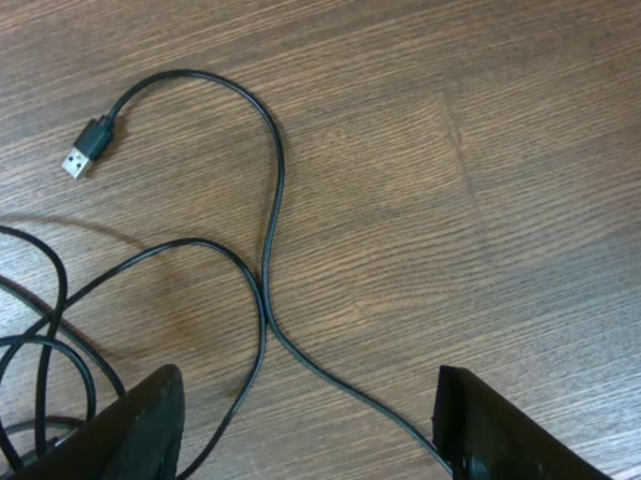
Q1. Tell me the horizontal and vertical moves to align the end effector with the USB plug.
a: 11 cm to the right and 1 cm up
b: 11 cm to the left and 1 cm up
A1. b: 11 cm to the left and 1 cm up

Q2. What's the camera depth reading for the USB plug?
a: 34 cm
b: 24 cm
A2. b: 24 cm

